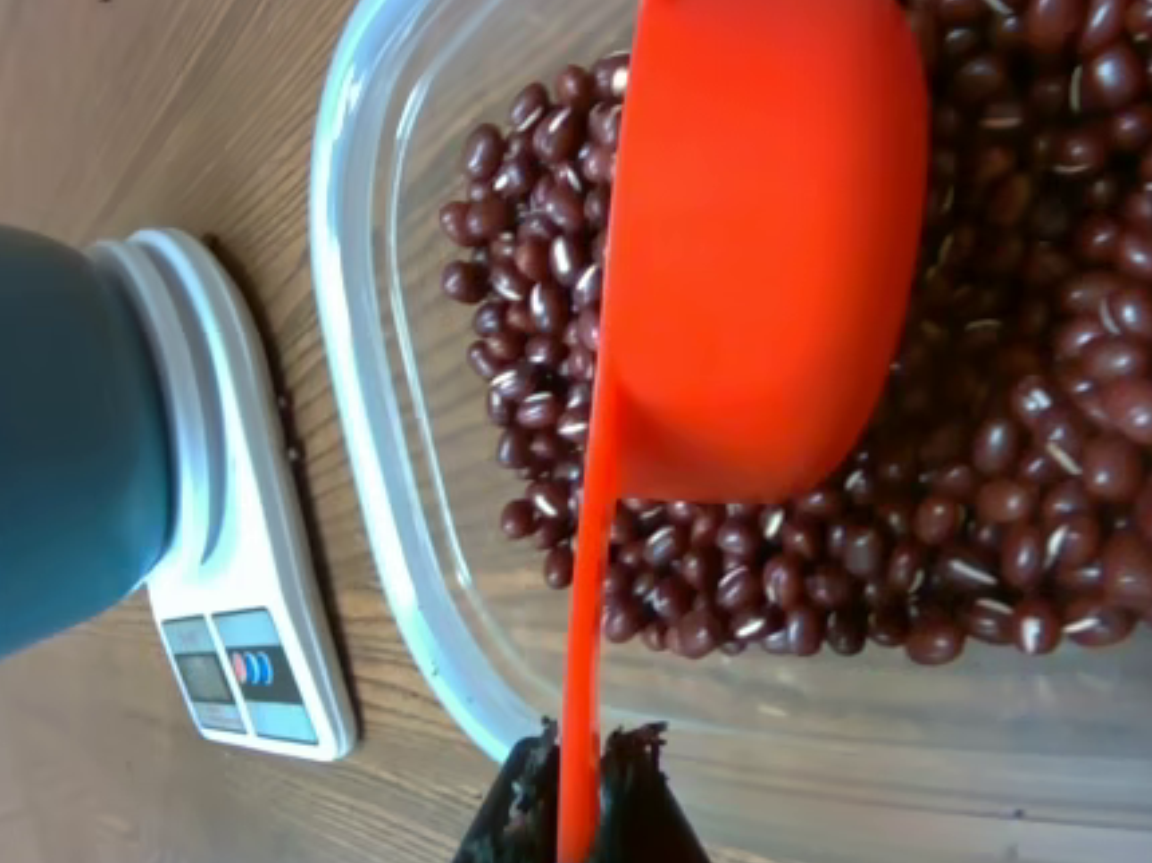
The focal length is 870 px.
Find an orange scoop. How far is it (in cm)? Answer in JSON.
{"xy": [767, 202], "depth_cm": 8.5}
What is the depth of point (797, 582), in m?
0.119
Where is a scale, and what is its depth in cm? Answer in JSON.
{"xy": [231, 588], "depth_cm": 33.5}
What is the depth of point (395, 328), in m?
0.141
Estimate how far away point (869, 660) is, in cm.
16.3
